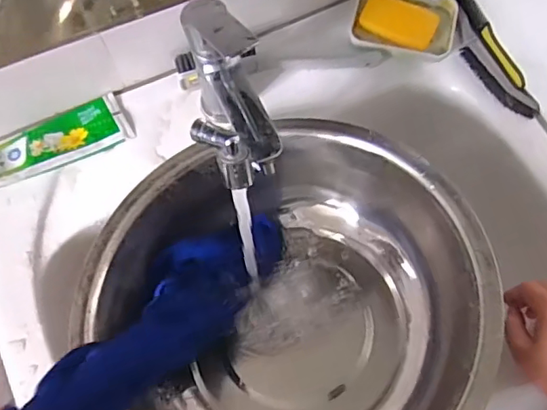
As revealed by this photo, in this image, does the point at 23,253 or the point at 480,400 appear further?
the point at 23,253

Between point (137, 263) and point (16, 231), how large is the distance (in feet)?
0.40

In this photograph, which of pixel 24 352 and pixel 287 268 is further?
pixel 287 268

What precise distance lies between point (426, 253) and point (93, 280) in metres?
0.33

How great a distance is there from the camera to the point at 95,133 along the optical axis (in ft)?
1.93

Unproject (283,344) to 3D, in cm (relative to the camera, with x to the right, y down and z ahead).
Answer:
(1.1, 15.2, 58.1)

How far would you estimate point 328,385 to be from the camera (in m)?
0.58

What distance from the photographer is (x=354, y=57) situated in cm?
60.8

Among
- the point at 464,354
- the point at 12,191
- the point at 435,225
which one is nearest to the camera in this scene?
the point at 464,354

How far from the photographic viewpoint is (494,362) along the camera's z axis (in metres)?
0.42

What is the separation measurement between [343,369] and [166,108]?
34.9cm

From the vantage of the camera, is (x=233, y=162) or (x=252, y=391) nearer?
(x=233, y=162)

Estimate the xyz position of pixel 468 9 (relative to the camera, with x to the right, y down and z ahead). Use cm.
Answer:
(22.3, -22.4, 61.4)

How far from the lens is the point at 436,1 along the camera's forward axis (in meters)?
0.63

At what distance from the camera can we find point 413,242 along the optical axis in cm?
54.1

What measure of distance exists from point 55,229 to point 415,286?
0.38m

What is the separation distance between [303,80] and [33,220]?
327 millimetres

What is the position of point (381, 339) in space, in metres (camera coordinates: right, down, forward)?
(0.116, 0.145, 0.573)

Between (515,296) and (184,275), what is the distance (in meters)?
0.34

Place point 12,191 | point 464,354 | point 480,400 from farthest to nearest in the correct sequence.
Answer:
point 12,191, point 464,354, point 480,400

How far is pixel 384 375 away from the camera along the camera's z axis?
568 mm

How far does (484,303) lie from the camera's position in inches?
17.70

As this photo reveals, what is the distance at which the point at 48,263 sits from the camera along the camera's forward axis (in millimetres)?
550
